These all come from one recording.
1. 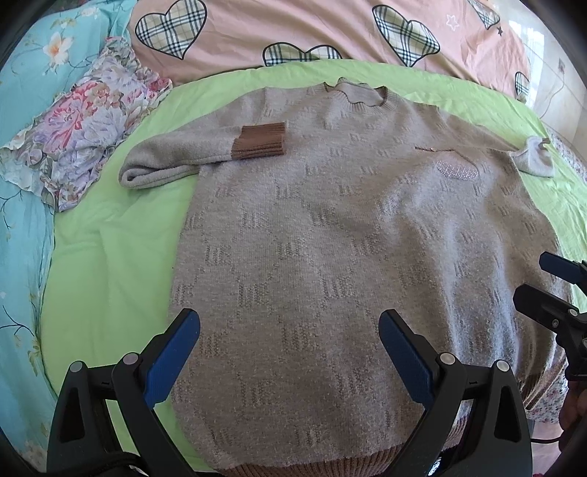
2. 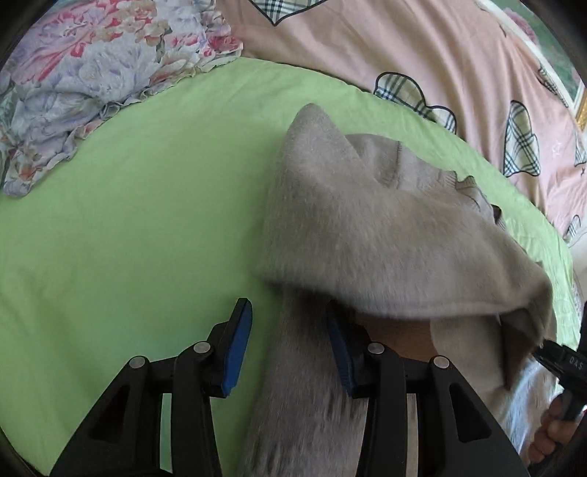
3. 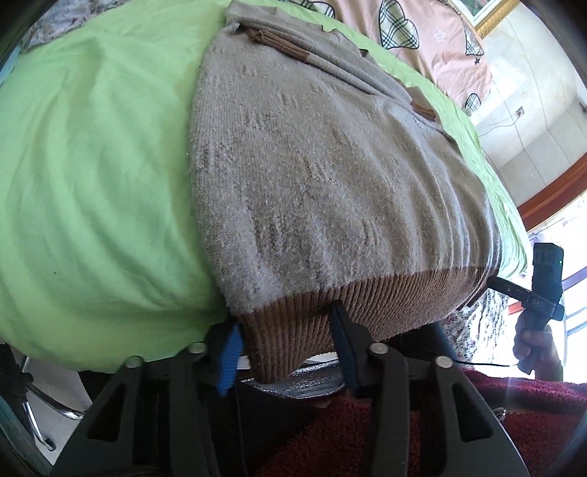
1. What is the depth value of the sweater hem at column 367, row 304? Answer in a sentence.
Its depth is about 0.134m.
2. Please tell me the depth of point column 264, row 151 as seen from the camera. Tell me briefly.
0.117m from the camera.
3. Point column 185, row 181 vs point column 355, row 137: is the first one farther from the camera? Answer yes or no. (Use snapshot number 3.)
no
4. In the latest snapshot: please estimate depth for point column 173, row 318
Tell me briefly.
Around 0.091m.
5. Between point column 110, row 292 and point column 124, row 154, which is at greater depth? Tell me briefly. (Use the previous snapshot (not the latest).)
point column 124, row 154
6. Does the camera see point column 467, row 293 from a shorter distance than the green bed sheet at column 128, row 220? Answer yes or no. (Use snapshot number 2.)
yes
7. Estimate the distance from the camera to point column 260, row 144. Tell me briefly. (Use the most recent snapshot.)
About 0.119m.
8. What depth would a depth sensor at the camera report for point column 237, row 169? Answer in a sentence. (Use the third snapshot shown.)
It's roughly 0.107m from the lens.
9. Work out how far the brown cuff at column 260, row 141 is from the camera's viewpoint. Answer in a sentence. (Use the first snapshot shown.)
The brown cuff at column 260, row 141 sits about 0.262m away.
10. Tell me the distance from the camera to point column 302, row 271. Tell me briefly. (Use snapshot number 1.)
0.173m from the camera.
